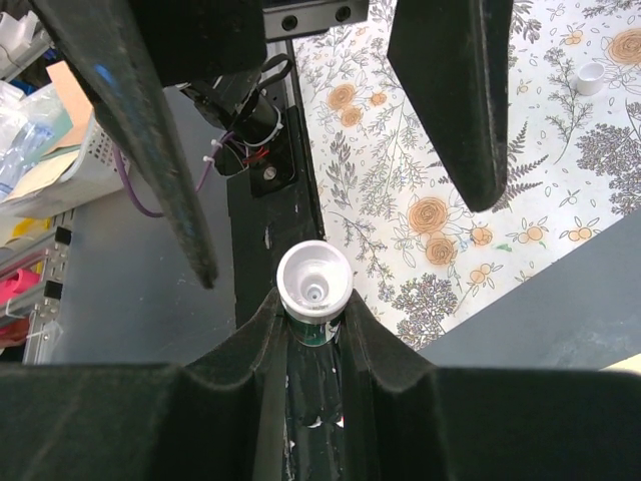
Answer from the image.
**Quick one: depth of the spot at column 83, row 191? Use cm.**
66.7 cm

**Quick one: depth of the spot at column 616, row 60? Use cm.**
35.7 cm

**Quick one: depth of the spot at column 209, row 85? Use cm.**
42.7 cm

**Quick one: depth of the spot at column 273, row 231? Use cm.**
48.6 cm

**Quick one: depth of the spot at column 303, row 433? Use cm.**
37.9 cm

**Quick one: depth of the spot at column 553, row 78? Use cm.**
38.0 cm

